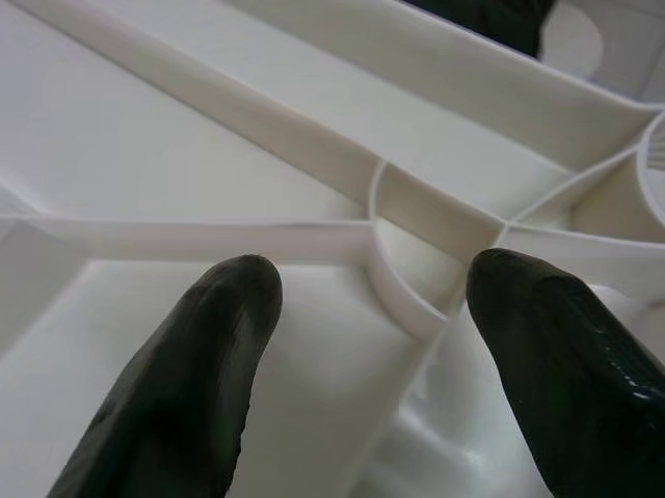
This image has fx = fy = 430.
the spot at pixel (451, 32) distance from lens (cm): 15.6
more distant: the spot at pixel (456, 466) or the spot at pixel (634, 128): spot at pixel (634, 128)
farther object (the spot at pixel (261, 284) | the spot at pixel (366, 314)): spot at pixel (366, 314)
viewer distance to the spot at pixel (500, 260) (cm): 8.8
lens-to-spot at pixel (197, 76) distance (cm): 16.0
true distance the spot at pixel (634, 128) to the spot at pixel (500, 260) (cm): 8.4
